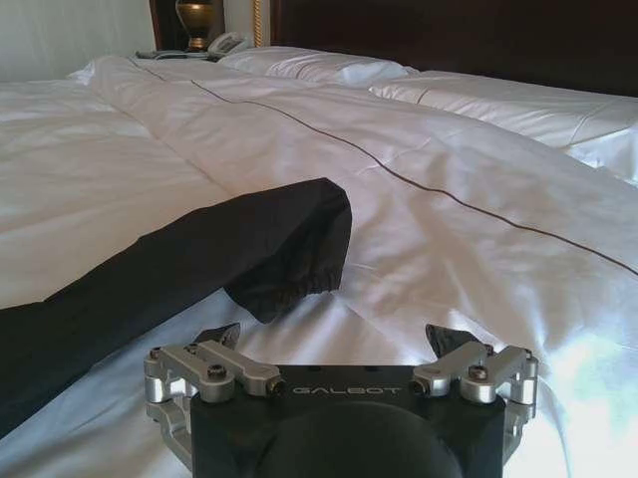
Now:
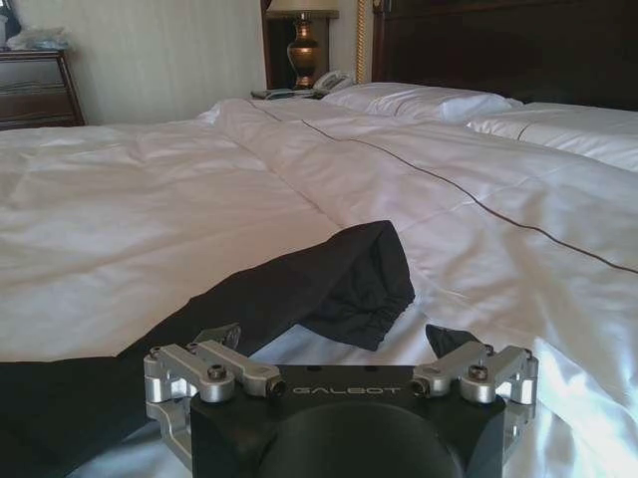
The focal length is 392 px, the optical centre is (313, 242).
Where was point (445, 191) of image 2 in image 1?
[348, 155]
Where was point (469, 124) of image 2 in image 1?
[370, 89]
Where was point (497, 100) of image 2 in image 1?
[396, 67]
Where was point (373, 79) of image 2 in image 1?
[272, 42]
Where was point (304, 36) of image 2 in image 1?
out of view
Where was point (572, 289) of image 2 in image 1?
[481, 252]
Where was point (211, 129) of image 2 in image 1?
[83, 91]
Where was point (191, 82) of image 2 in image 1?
[63, 38]
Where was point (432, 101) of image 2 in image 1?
[333, 66]
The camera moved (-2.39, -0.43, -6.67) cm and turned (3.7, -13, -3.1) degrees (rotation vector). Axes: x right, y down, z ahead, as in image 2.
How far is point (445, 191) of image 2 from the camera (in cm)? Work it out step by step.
In image 1: (348, 155)
Lens distortion: small
With the camera's turn undone = (348, 155) rotated by (-3.7, 13, 3.1) degrees = (444, 182)
Disparity in y = 182 - 191 = -9 px, too small to triangulate
Estimated depth ≈ 62.4 cm
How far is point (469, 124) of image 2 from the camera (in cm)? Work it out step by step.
In image 1: (370, 89)
Lens distortion: small
With the camera's turn undone = (370, 89) rotated by (-3.7, 13, 3.1) degrees = (471, 115)
Disparity in y = 115 - 124 = -9 px, too small to triangulate
Estimated depth ≈ 111.7 cm
